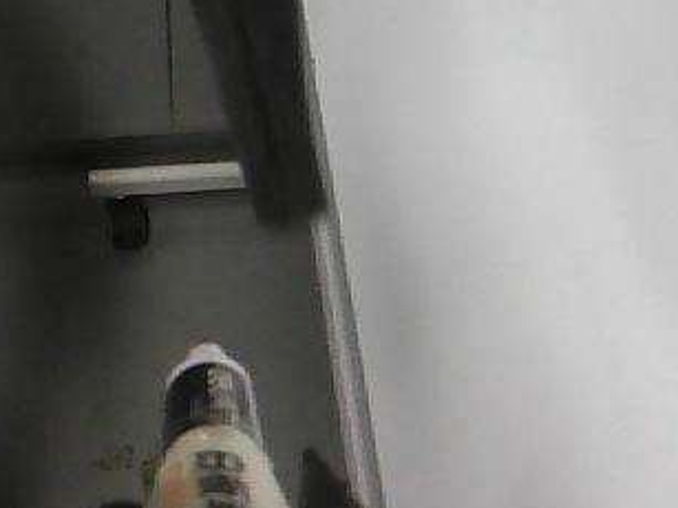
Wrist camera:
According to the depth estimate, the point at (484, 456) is 406mm from the camera.
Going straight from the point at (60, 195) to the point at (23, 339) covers 197mm.
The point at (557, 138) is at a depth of 406mm.
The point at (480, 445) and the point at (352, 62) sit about 198mm from each other.
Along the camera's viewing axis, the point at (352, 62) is 517mm out.
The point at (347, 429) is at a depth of 468mm.
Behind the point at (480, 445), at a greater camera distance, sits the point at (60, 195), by 906mm.
